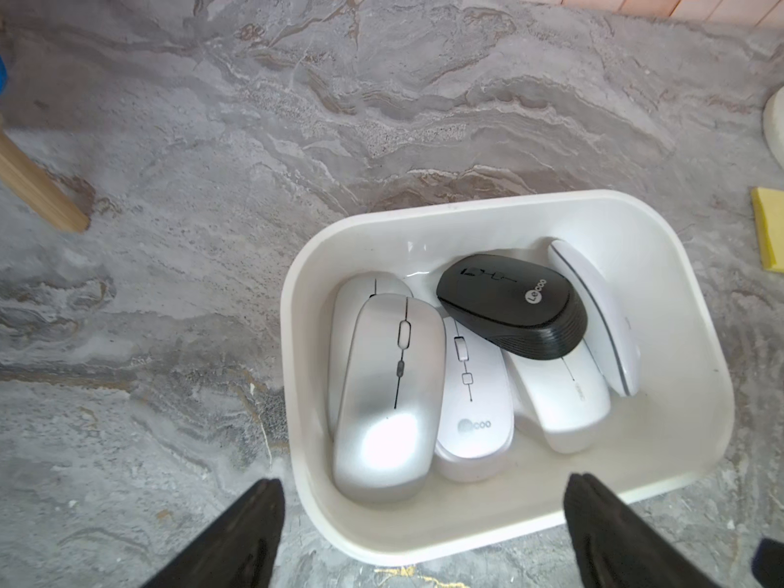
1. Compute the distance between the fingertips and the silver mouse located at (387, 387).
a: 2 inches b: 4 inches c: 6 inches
b: 4 inches
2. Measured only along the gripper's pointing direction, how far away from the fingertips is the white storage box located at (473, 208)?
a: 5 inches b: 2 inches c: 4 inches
a: 5 inches
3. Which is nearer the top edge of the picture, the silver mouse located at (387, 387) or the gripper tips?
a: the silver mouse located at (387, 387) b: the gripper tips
a: the silver mouse located at (387, 387)
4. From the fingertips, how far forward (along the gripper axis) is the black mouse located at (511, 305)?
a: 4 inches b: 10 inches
a: 4 inches
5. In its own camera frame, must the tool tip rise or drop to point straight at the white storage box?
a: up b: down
a: up
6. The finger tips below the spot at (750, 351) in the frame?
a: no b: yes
b: yes
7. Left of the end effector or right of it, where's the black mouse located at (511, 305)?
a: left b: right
b: right
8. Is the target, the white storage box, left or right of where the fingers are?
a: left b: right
b: right
